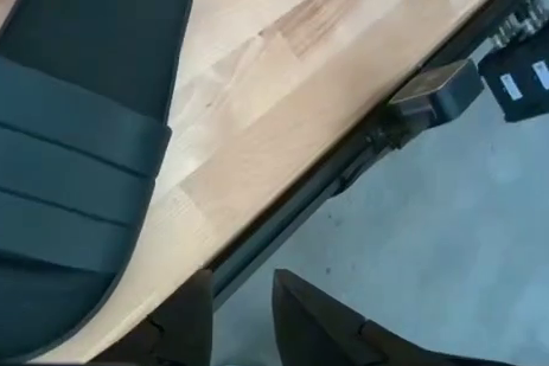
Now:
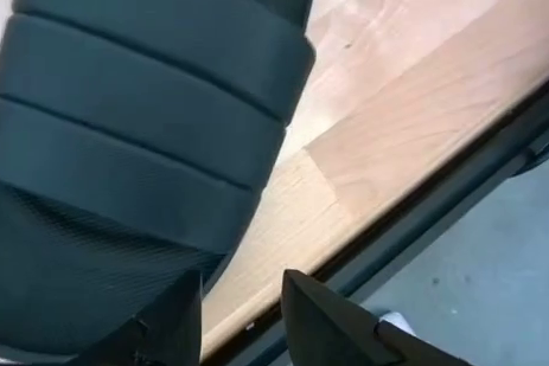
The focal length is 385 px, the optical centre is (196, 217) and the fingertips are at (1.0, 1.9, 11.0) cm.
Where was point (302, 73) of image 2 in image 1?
[158, 147]
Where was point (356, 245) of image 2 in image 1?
[222, 256]
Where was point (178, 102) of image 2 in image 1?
[70, 171]
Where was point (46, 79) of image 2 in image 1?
out of view
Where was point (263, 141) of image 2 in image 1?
[135, 194]
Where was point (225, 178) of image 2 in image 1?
[110, 220]
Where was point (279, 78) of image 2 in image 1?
[141, 152]
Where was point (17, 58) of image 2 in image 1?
out of view
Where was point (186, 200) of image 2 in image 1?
[81, 239]
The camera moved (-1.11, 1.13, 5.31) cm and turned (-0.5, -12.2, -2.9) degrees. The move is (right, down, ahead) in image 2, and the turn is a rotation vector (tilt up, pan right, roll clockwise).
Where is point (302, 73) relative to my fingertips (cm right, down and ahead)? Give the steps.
Match in image 1: (158, 147)
Lens distortion: small
Without the rotation = (158, 147) rotated by (0.5, 12.2, 2.9) degrees = (244, 144)
Shift in y = 144 - 73 = 71 px
Pixels from centre = 144 - 217 = -73 px
Depth = (focal length · move down - pixels from centre · move ahead) / shift = (385 · 1.13 - (-73) · 5.31) / 71 = (435.05 - (-387.63)) / 71 = 822.68 / 71 = 11.6 cm
Right of the camera = (x - centre x) · depth / focal length = (302 - 196) · 11.6 / 385 = 3.2 cm
Down from the camera = (y - centre y) · depth / focal length = (73 - 217) · 11.6 / 385 = -4.3 cm
From the fingertips = (right, down, depth) - fingertips = (3.2, -4.3, 11.6) - (1.0, 1.9, 11.0) = (2.2, -6.2, 0.6) cm
Would the fingertips close on that exact spot? no
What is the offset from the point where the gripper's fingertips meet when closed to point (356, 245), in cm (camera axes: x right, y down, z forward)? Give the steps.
Match in image 1: (222, 256)
Lens distortion: small
Without the rotation = (222, 256) rotated by (0.5, 12.2, 2.9) degrees = (305, 257)
Shift in x = 305 - 356 = -51 px
Pixels from centre = 305 - 196 = 109 px
Depth = (focal length · move right - pixels from centre · move ahead) / shift = (385 · (-1.11) - 109 · 5.31) / (-51) = (-427.35 - 578.79) / (-51) = -1006.14 / (-51) = 19.7 cm
Right of the camera = (x - centre x) · depth / focal length = (356 - 196) · 19.7 / 385 = 8.2 cm
Down from the camera = (y - centre y) · depth / focal length = (245 - 217) · 19.7 / 385 = 1.4 cm
From the fingertips = (right, down, depth) - fingertips = (8.2, 1.4, 19.7) - (1.0, 1.9, 11.0) = (7.2, -0.5, 8.7) cm
Would the fingertips close on that exact spot? no
